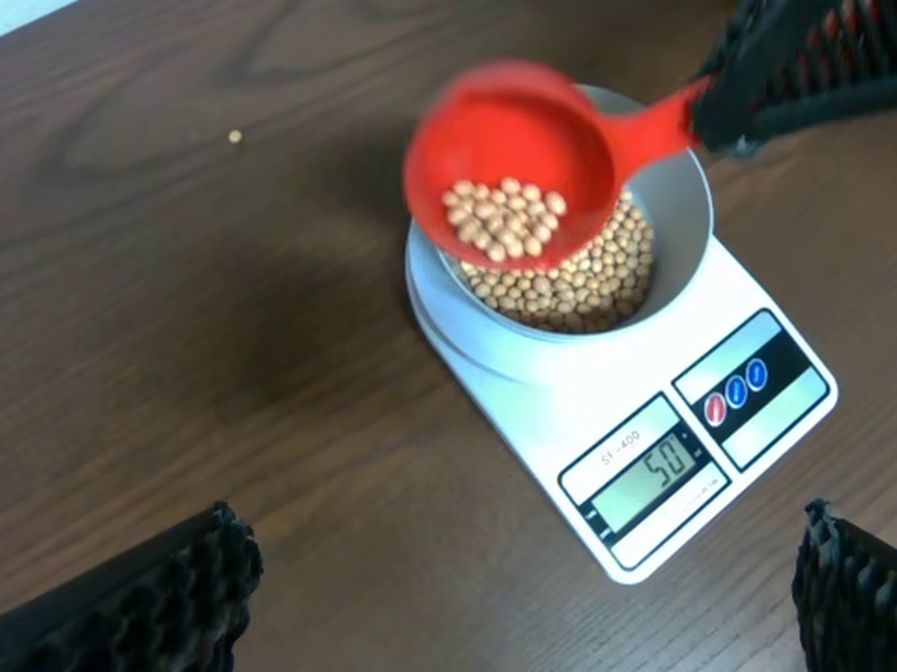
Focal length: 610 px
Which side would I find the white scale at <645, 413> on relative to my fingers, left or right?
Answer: right
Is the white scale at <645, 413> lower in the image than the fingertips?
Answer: no
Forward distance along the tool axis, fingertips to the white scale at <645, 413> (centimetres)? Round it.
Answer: around 17 cm
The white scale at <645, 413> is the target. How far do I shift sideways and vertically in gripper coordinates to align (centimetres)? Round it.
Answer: 6 cm right, 9 cm down
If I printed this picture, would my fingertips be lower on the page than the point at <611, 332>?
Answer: yes
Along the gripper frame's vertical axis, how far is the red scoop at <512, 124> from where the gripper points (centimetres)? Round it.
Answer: 5 cm up
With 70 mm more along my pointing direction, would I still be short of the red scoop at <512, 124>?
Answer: yes
